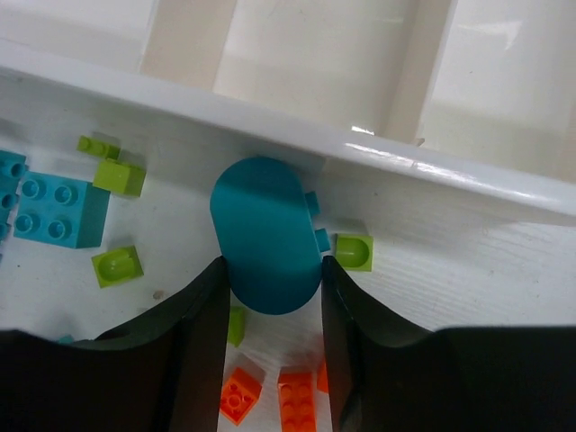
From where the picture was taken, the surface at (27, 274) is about 18.1 centimetres away.
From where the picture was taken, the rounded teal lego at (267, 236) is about 13.8 centimetres away.
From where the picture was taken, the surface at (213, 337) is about 10.1 centimetres away.
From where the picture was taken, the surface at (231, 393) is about 15.9 centimetres away.
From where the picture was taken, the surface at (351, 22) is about 16.7 centimetres away.
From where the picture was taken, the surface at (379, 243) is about 16.8 centimetres away.
